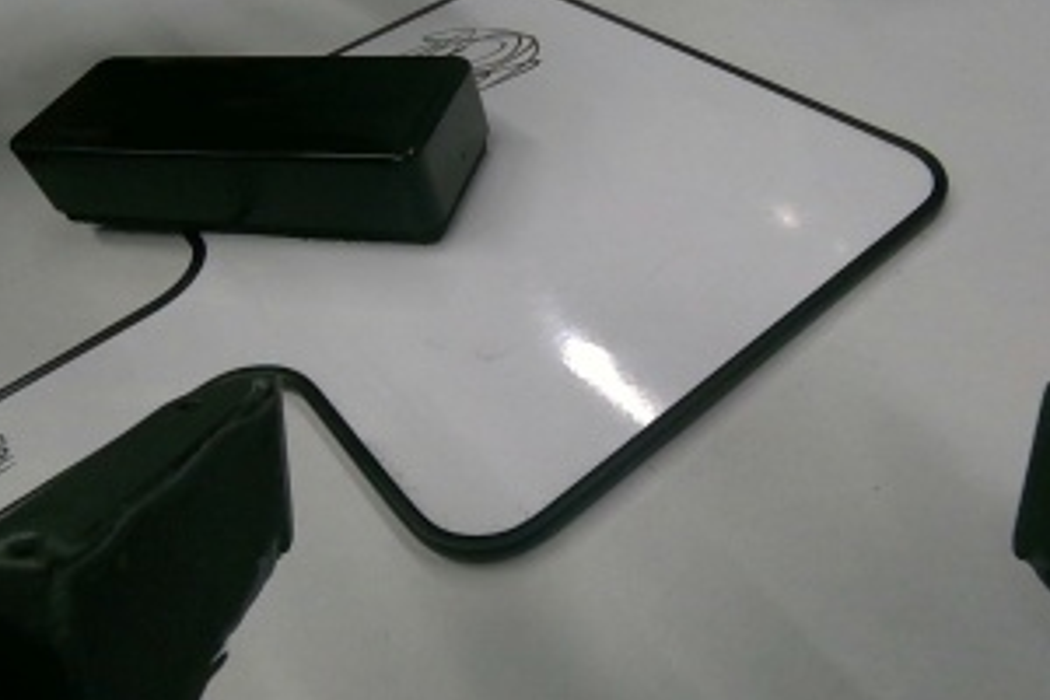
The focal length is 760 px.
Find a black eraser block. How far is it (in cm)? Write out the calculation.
Pixel: (253, 120)
Edges: (12, 150), (484, 150)
Apparent size = 484 - 12 = 472 px
Actual size ≈ 13.0 cm
Distance from the camera = focal length × actual size / apparent size = 760 × 13.0 / 472 = 20.9 cm
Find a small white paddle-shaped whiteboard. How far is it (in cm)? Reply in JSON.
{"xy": [656, 239], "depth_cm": 19.4}
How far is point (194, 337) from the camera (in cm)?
19.2
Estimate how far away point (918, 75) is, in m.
0.231
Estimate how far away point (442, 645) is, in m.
0.136
